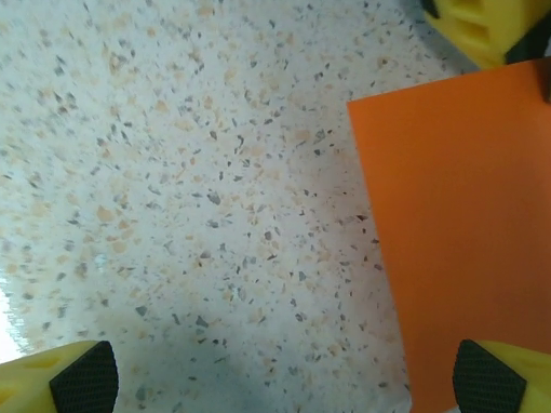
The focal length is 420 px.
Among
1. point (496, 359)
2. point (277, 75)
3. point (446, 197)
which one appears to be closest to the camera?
point (496, 359)

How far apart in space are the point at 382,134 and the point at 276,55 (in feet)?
0.179

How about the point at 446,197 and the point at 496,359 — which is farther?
the point at 446,197

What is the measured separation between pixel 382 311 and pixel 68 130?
114mm

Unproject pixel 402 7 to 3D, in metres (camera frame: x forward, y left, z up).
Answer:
(0.157, -0.048, 0.075)

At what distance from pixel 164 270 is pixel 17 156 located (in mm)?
55

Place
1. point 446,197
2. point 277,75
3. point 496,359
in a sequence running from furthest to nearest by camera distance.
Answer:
point 277,75 > point 446,197 > point 496,359

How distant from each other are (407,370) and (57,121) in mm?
128

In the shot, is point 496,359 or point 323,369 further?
point 323,369

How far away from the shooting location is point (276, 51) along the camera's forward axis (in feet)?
0.478

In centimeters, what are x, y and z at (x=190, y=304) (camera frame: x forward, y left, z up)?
(12.7, 2.5, -2.9)

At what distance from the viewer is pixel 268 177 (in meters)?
0.137

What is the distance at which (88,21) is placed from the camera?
13.6 centimetres

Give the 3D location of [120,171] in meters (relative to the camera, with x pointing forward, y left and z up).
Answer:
(0.130, 0.048, 0.011)

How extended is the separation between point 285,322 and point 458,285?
0.053m

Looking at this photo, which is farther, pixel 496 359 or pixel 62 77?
pixel 62 77

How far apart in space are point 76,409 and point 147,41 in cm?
11.0

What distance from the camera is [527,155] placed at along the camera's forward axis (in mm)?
128

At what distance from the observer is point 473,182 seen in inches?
4.85

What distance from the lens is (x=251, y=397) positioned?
125 mm

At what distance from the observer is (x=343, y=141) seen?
144 millimetres

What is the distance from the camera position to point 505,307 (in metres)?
0.129

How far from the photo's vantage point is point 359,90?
0.487 ft
